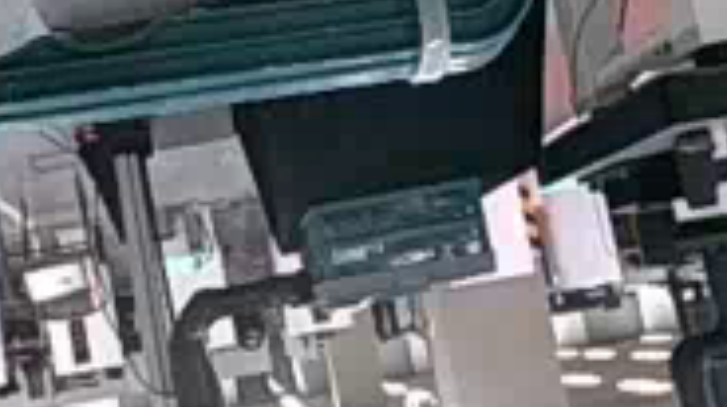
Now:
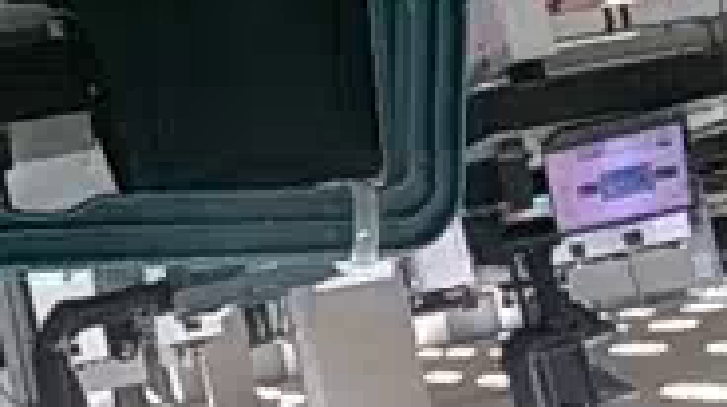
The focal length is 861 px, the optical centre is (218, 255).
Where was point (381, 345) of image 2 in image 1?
[514, 343]
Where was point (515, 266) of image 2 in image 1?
[681, 266]
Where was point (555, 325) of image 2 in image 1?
out of view
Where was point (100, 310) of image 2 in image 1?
[238, 300]
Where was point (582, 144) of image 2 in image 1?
out of view
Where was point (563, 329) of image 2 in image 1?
out of view
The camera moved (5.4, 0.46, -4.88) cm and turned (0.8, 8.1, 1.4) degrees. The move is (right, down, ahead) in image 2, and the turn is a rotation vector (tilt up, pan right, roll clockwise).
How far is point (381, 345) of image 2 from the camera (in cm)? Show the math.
In image 1: (514, 343)
Lens distortion: small
With the camera's turn undone = (514, 343) rotated by (-0.8, -8.1, -1.4) degrees = (386, 346)
Disparity in x = 386 - 381 = 5 px, too small to triangulate
Depth by eye ≈ 511.1 cm
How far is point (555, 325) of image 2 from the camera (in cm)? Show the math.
In image 1: out of view, so can't triangulate
Depth by eye ≈ 210.4 cm
